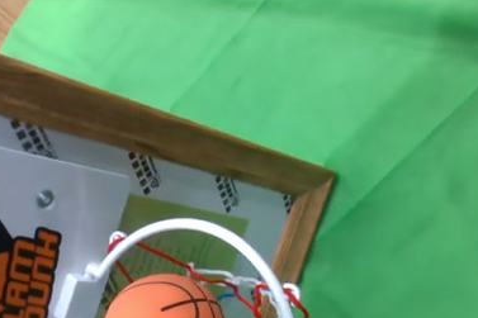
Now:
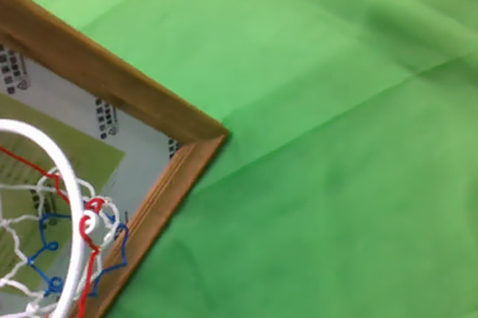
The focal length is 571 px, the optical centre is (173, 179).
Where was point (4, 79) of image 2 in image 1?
[139, 182]
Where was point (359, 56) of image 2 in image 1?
[440, 66]
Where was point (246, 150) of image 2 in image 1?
[357, 184]
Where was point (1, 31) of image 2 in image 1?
[131, 140]
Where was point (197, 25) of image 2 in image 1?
[272, 84]
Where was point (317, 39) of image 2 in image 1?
[394, 63]
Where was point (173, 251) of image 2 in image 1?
[314, 302]
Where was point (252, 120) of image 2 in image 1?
[354, 155]
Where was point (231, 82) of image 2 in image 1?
[321, 126]
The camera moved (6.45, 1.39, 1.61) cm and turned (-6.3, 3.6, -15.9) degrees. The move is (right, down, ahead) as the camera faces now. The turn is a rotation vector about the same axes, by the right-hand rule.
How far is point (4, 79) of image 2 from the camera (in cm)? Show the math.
Match in image 1: (139, 182)
Lens distortion: small
With the camera's turn undone = (139, 182) rotated by (6.3, -3.6, 15.9) degrees = (112, 105)
Shift in x = 112 - 4 = 108 px
Pixels from centre = 112 - 173 = -61 px
Depth = (focal length * move right - pixels from centre * move ahead) / shift = (571 * 6.45 - (-61) * 1.61) / 108 = (3682.95 - (-98.21)) / 108 = 3781.16 / 108 = 35.0 cm
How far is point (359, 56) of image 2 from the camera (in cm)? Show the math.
Match in image 1: (440, 66)
Lens distortion: small
With the camera's turn undone = (440, 66) rotated by (6.3, -3.6, 15.9) degrees = (432, 77)
Shift in x = 432 - 359 = 73 px
Pixels from centre = 432 - 173 = 259 px
Depth = (focal length * move right - pixels from centre * move ahead) / shift = (571 * 6.45 - 259 * 1.61) / 73 = (3682.95 - 416.99) / 73 = 3265.96 / 73 = 44.7 cm
